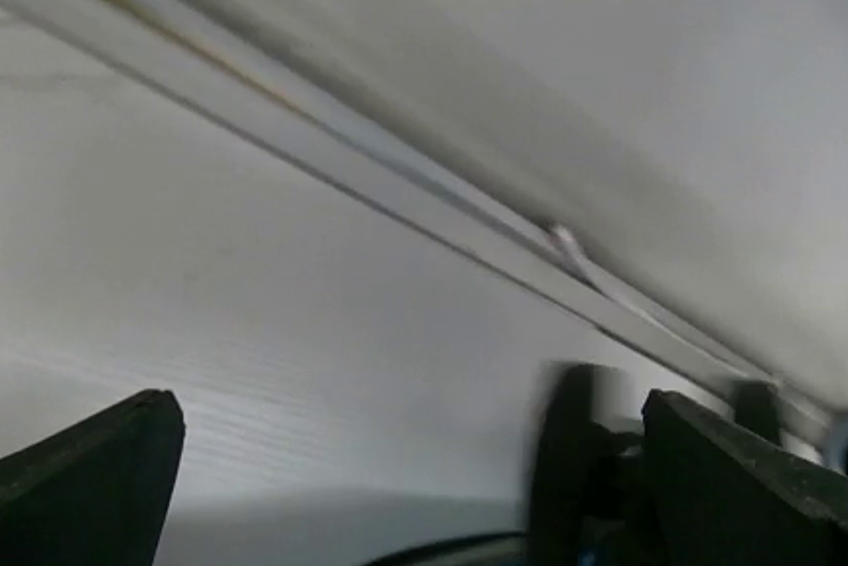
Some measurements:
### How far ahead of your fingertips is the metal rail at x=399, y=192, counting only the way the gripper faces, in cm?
22

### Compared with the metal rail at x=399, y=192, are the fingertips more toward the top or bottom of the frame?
Bottom

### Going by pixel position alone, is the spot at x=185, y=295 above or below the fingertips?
Above

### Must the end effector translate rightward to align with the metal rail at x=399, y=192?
No

